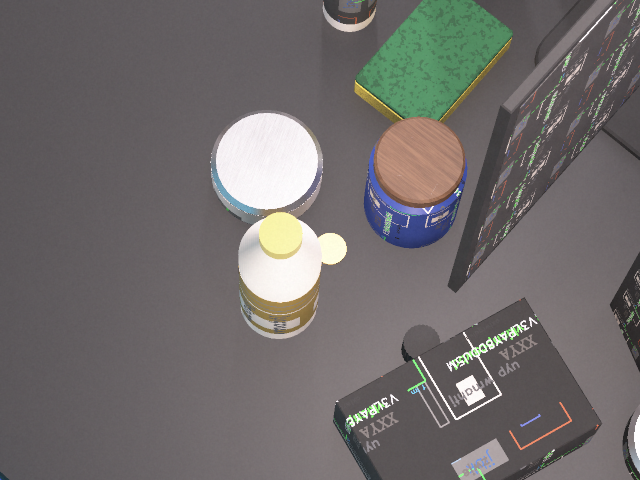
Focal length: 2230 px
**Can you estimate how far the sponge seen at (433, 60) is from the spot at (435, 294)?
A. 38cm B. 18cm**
B

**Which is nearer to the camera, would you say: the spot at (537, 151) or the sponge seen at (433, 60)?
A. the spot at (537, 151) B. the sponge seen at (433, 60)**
A

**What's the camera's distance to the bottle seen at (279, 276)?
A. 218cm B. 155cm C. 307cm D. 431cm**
B

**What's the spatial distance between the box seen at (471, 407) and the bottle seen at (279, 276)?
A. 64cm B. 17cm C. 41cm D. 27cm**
B

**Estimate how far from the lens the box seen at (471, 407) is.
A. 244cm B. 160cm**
B

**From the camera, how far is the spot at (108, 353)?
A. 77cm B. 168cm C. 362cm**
B

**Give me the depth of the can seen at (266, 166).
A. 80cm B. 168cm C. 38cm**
B

